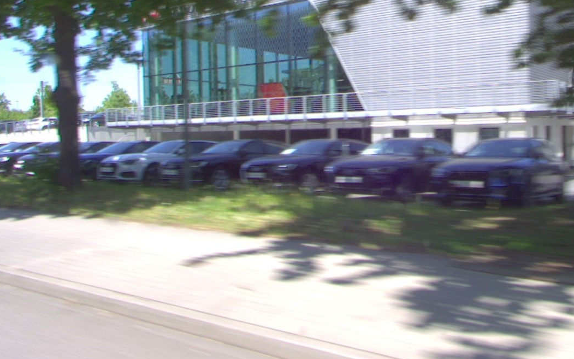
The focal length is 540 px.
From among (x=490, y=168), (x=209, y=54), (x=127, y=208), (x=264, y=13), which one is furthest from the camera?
(x=209, y=54)

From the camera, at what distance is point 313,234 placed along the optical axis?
7104 millimetres

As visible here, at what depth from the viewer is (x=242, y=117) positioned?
110ft

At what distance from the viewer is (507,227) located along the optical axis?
6279mm

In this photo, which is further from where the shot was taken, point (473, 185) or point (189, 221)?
point (473, 185)

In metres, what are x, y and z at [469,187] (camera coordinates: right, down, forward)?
(3.23, 0.14, 9.16)

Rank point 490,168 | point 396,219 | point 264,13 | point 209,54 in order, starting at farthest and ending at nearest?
point 209,54 → point 490,168 → point 264,13 → point 396,219

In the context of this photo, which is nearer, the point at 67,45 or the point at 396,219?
the point at 396,219

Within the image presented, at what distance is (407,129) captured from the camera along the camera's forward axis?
91.2 feet

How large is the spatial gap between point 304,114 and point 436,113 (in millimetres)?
8204

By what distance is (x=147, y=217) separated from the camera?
9.30 m

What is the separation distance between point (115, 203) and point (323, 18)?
504 cm

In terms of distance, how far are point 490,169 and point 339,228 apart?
11.7 ft

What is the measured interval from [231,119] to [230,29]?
22268mm

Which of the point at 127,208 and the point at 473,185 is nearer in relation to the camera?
the point at 473,185

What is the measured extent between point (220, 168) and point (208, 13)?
4939 millimetres

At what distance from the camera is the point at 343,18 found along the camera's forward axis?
30.4 ft

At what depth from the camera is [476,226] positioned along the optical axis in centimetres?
656

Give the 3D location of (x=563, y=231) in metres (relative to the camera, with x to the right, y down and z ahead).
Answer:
(3.10, 0.58, 5.65)

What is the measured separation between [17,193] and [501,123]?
19726 mm

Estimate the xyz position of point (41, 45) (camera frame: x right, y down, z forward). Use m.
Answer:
(-5.24, -2.82, 12.58)

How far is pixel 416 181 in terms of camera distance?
1141cm

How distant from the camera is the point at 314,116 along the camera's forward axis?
29576mm
